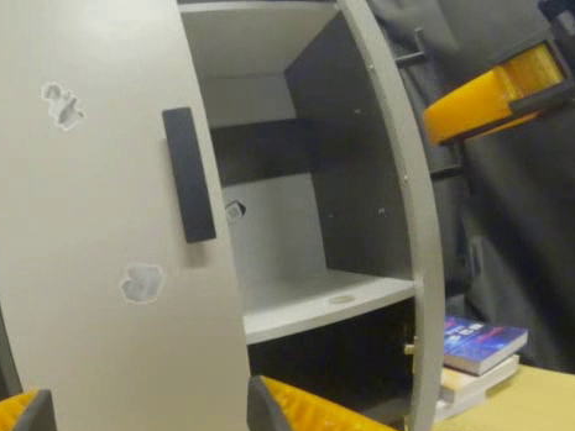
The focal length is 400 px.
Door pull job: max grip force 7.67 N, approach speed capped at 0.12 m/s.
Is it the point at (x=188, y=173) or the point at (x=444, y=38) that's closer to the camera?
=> point at (x=188, y=173)
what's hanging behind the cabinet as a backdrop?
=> Dark, wrinkled fabric-like sheet
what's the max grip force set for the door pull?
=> 7.67 N
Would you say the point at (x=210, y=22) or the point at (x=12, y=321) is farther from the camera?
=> point at (x=210, y=22)
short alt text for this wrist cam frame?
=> Open, mostly empty cabinet seen by a gripper
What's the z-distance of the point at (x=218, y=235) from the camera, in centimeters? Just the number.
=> 44.4
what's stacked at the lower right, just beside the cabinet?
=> Books
